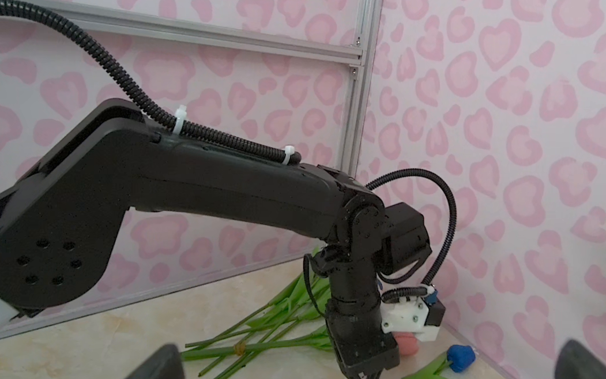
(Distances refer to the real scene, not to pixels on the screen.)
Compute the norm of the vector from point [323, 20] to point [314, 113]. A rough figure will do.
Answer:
0.18 m
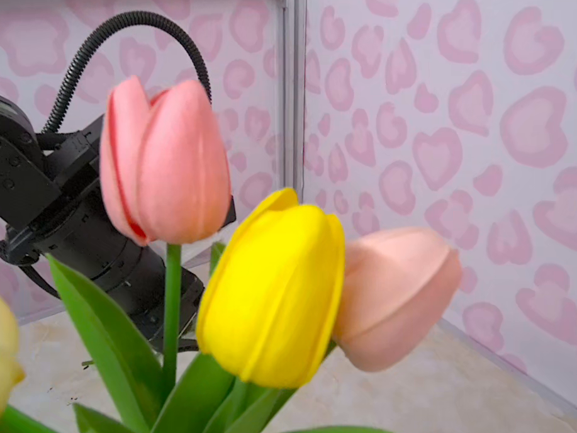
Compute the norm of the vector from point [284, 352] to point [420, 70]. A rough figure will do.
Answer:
0.52 m
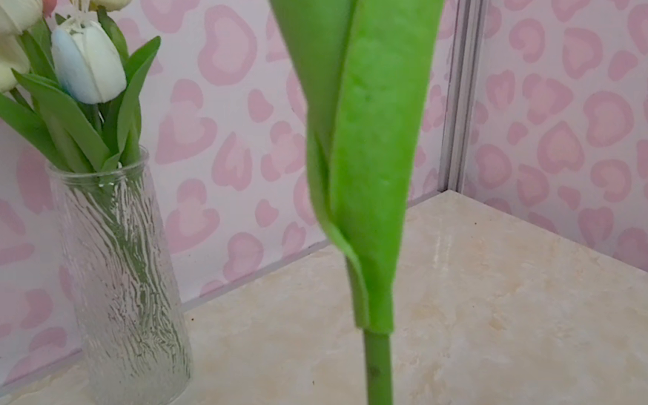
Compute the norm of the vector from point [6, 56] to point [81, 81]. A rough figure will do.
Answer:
0.06 m
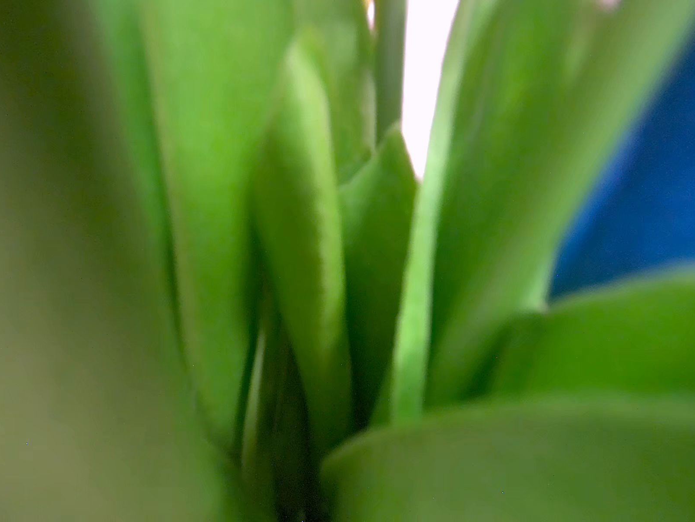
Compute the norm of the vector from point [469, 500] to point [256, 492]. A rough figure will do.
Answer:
0.04 m
